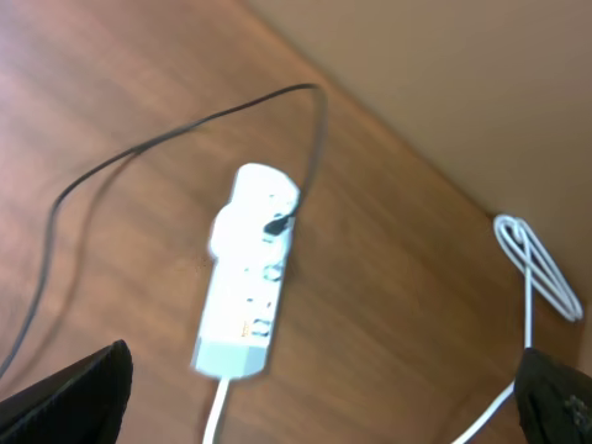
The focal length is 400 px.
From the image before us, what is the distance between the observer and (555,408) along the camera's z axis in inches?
2.98

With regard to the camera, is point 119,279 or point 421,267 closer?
point 119,279

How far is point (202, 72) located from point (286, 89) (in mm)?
97

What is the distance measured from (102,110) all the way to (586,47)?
1.454ft

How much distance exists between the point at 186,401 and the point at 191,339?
0.175ft

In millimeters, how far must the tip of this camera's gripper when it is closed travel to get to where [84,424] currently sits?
51

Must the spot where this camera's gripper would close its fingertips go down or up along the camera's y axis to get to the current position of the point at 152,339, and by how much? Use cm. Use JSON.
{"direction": "down", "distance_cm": 7.1}

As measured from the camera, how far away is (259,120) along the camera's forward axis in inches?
17.90

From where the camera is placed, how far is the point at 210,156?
42.3cm

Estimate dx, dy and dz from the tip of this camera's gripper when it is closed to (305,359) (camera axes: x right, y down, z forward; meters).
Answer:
(0.004, 0.109, 0.322)

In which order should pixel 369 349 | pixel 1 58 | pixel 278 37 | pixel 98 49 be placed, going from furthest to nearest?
pixel 278 37 → pixel 369 349 → pixel 98 49 → pixel 1 58

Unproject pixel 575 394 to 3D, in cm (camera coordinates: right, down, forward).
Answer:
(5.1, 3.2, 7.0)

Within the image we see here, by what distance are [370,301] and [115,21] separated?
403mm

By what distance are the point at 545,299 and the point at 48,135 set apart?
668 mm

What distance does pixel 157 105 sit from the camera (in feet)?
1.352

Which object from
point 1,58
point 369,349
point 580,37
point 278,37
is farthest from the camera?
point 278,37

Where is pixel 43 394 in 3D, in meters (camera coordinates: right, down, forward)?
(-0.043, 0.029, 0.071)

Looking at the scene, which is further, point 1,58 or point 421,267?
point 421,267

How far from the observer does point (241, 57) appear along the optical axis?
0.462 meters

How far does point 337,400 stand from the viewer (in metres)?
0.422

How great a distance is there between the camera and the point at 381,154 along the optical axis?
0.517 meters

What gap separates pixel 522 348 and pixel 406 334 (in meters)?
0.209

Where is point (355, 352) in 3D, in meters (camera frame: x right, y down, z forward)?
(0.067, 0.145, 0.442)

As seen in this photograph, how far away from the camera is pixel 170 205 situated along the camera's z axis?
1.301ft

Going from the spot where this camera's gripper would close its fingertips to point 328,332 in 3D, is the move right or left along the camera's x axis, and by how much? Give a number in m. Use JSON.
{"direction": "right", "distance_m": 0.030}

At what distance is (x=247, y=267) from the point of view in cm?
38.7

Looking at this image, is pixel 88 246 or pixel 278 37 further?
pixel 278 37
